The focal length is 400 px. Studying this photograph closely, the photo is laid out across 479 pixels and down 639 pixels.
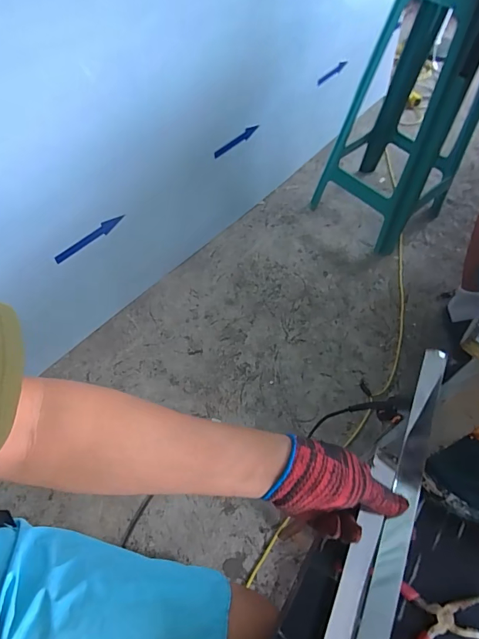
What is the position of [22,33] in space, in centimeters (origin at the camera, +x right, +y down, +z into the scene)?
(-41.4, -53.6, 81.3)

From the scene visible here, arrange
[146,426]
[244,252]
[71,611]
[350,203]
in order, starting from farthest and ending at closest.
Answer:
[350,203] → [244,252] → [71,611] → [146,426]

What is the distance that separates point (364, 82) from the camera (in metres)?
1.370

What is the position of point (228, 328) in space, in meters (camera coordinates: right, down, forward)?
(-0.035, 0.034, 1.256)

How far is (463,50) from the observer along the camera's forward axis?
109.6 cm

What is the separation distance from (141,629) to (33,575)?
140 millimetres

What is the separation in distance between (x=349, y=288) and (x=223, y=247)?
466 mm

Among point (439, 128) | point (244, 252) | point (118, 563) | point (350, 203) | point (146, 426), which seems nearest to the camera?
point (146, 426)

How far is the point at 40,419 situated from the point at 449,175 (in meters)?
1.551

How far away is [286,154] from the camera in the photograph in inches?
69.75

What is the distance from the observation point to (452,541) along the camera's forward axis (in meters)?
0.394

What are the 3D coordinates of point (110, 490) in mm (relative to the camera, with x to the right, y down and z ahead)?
(-113, 150, 327)

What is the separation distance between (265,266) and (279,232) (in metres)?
0.173

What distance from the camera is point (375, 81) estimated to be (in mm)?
1984

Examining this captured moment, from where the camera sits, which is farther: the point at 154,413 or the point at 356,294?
the point at 356,294

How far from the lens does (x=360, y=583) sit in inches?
14.15

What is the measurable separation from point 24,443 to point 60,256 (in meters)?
0.790

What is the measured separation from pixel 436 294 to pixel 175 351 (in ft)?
2.950

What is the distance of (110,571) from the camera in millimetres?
413

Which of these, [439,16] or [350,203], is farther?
[350,203]

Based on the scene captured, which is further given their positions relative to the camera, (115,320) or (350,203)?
(350,203)

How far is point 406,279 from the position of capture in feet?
4.689

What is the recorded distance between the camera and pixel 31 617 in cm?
36.4
